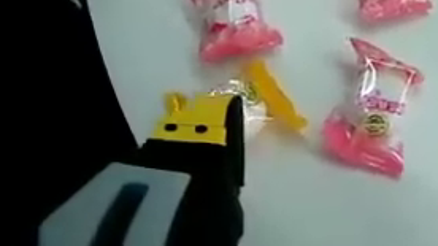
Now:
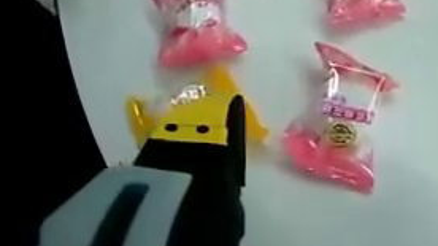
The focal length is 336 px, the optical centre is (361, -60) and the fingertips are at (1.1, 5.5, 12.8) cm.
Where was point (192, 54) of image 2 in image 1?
[231, 50]
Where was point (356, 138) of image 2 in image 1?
[388, 128]
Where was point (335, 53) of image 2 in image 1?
[370, 48]
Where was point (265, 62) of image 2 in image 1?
[301, 57]
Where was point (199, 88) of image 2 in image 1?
[236, 83]
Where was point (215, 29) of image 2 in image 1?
[253, 25]
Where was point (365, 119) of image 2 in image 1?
[397, 110]
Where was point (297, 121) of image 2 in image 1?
[335, 111]
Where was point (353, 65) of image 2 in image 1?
[387, 60]
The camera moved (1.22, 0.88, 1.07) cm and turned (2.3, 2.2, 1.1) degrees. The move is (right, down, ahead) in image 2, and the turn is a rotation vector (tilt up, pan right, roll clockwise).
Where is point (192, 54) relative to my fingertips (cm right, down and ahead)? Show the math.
Same point in image 1: (231, 50)
Lens distortion: too large to triangulate
Estimated depth ≈ 15.4 cm
Right of the camera ≈ -8.9 cm
Down from the camera ≈ 6.0 cm
Offset = (right, down, depth) − fingertips = (-8.9, 6.0, 15.4) − (1.1, 5.5, 12.8) = (-10.0, 0.5, 2.6) cm
Would closing now pinch that exact spot? no
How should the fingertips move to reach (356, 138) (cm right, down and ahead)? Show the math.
Same point in image 1: (388, 128)
Lens distortion: too large to triangulate
Estimated depth ≈ 13.4 cm
Right of the camera ≈ -0.3 cm
Down from the camera ≈ 9.0 cm
Offset = (right, down, depth) − fingertips = (-0.3, 9.0, 13.4) − (1.1, 5.5, 12.8) = (-1.4, 3.5, 0.6) cm
Would closing now pinch that exact spot? no
